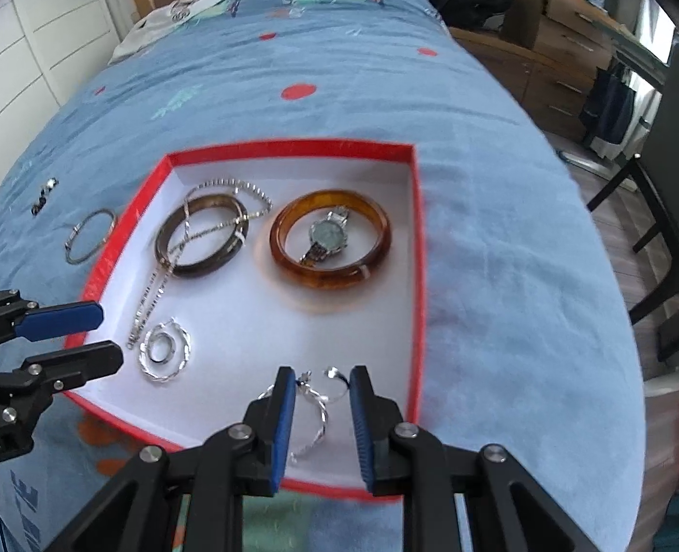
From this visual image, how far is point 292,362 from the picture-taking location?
0.153 metres

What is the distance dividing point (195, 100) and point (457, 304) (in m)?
0.422

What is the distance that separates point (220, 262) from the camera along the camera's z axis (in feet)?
0.603

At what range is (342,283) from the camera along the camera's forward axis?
170mm

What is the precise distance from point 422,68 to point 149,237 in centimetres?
43.8

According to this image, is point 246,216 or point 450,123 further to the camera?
point 450,123

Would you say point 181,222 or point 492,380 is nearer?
point 492,380

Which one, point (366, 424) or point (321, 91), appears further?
point (321, 91)

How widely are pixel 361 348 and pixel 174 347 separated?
0.371 feet

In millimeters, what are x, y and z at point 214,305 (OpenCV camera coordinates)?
(-78, 17, 173)

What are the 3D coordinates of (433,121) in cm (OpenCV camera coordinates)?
(9.7, -15.8, 26.3)

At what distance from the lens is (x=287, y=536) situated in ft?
0.336

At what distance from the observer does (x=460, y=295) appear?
16.5cm

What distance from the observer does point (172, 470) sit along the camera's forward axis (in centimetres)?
5.8

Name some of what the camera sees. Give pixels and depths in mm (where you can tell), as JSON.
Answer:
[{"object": "white floor", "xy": [278, 330], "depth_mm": 163}, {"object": "thin silver bracelet", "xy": [89, 235]}, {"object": "dark bangle", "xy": [203, 235]}, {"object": "amber bangle", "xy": [331, 240]}]

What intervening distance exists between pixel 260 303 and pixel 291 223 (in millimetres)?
59

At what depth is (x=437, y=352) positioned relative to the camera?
148 millimetres

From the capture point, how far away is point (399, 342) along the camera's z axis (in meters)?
0.153
